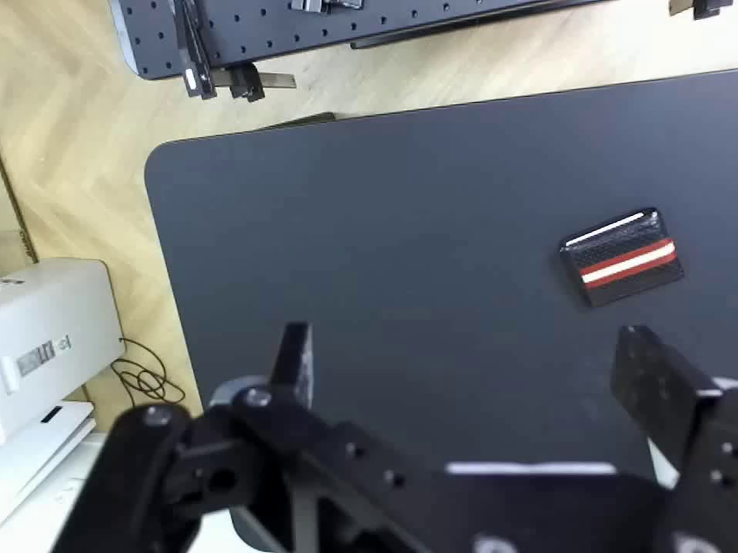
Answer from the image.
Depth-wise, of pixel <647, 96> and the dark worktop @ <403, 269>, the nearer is pixel <647, 96>.
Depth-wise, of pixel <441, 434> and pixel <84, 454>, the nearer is pixel <441, 434>.
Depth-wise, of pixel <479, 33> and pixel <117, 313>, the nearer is pixel <479, 33>.
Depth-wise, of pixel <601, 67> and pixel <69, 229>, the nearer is pixel <601, 67>.
